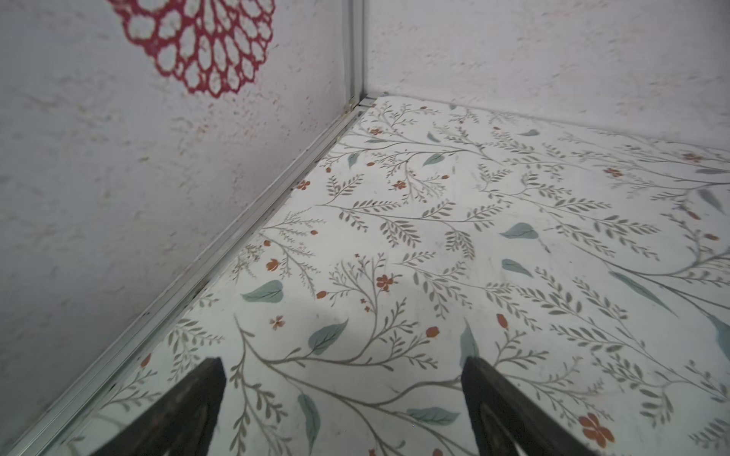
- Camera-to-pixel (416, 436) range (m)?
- 0.142 m
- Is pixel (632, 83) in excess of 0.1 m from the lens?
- yes
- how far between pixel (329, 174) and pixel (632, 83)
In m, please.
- 0.389 m
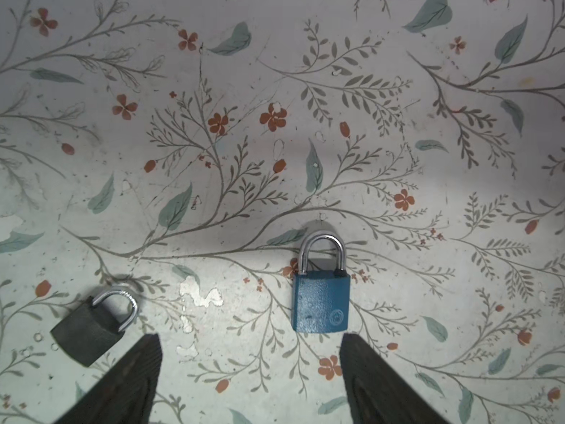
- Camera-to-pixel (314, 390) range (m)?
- 0.183 m
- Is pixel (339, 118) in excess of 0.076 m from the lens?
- yes
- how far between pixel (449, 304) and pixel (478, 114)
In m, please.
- 0.129 m
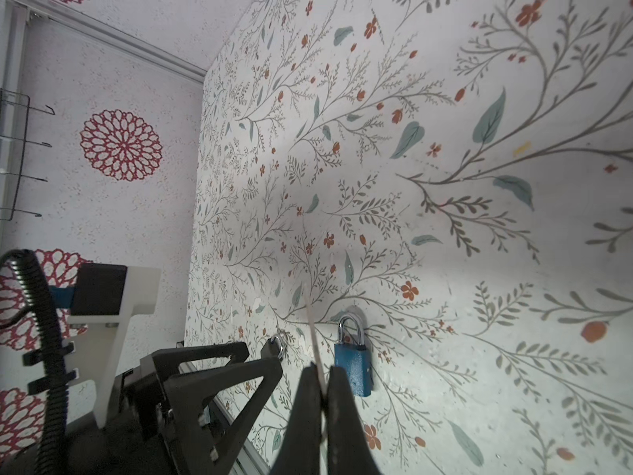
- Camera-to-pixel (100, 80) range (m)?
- 0.674 m
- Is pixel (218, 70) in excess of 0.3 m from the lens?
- yes
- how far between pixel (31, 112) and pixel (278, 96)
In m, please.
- 0.607 m
